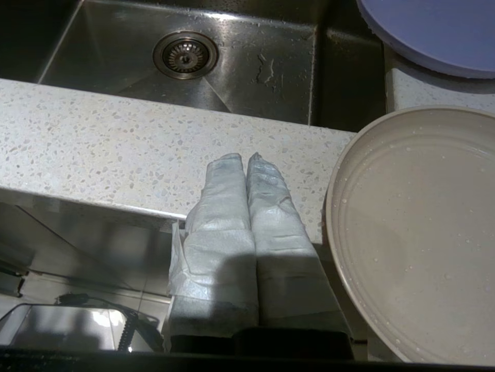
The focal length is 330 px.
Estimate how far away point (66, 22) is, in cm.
63.1
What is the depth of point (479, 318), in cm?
22.5
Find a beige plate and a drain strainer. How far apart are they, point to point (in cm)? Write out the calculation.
Beige plate: pixel (432, 211), depth ≈ 25.8 cm
Drain strainer: pixel (185, 55), depth ≈ 61.3 cm
Difference in the image plane ≈ 34.5 cm
Depth difference = 61.3 - 25.8 = 35.5 cm
Distance = √(difference in the image plane² + depth difference²) = √(34.5² + 35.5²) = 49.5 cm
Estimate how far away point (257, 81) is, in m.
0.59
